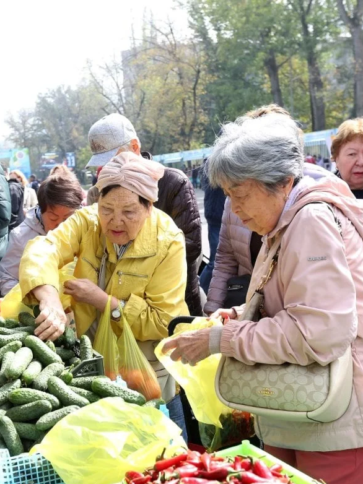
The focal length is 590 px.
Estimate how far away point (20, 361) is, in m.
2.113
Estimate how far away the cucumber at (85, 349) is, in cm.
238.1
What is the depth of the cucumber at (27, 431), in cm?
187.2
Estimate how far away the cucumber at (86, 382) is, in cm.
213.5
